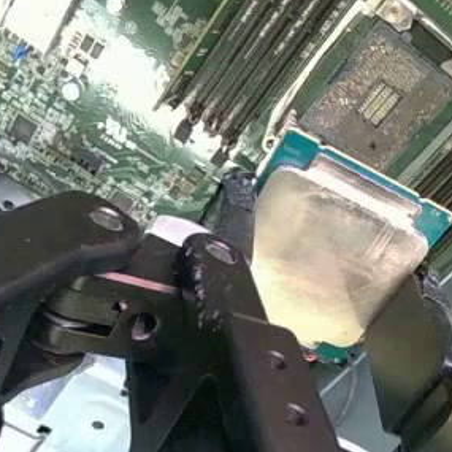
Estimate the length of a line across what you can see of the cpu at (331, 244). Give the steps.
Real span ≈ 4.0 cm
Edges: (258, 188), (394, 292)
Span in the image = √((394 − 258)² + (292 − 188)²) = 171 px
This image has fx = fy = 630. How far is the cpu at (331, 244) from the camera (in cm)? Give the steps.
Distance = focal length × real span / span in the image = 630 × 4.0 / 171 = 14.7 cm
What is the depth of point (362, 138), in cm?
30.4
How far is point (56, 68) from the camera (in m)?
0.290
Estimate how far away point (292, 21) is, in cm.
27.5
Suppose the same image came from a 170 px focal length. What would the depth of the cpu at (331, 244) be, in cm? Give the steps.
Distance = focal length × real span / span in the image = 170 × 4.0 / 171 = 4.0 cm
